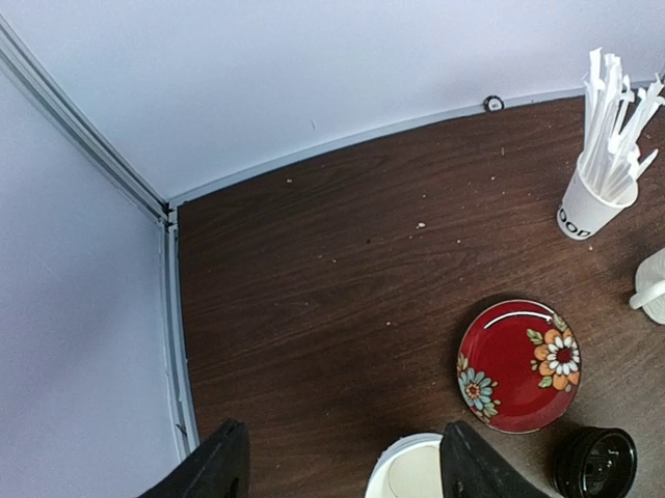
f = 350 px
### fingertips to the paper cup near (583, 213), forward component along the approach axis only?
296 millimeters

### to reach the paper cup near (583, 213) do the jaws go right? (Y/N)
Y

